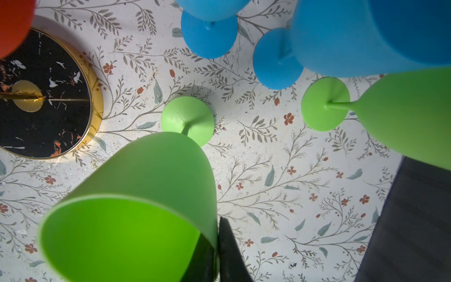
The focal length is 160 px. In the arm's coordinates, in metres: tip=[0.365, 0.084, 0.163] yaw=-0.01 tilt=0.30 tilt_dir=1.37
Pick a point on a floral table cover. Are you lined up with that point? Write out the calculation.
Floral table cover: at (304, 183)
Spot straight below the gripper: (215, 227)
Offset right in the picture ≈ 0.158 m
Offset up in the picture ≈ -0.049 m (measured parallel to the ground, though from here the point appears above the landing spot)
Picture right, in the arm's axes = (cos(yaw), sin(yaw)) = (cos(-0.01), sin(-0.01)) = (1.000, -0.010)
Picture up, in the arm's axes = (-sin(yaw), cos(yaw)) = (0.010, 1.000)
Move = offset right × picture right + offset up × picture up = 0.158 × (1.000, -0.010) + (-0.049) × (0.010, 1.000) = (0.158, -0.051) m
New position = tip + move = (0.365, 0.084) + (0.158, -0.051) = (0.523, 0.033) m
Length of the move = √(0.158² + (-0.051)²) = 0.166 m
Lined up (within 0.02 m)? 0.166 ≥ 0.02, so no
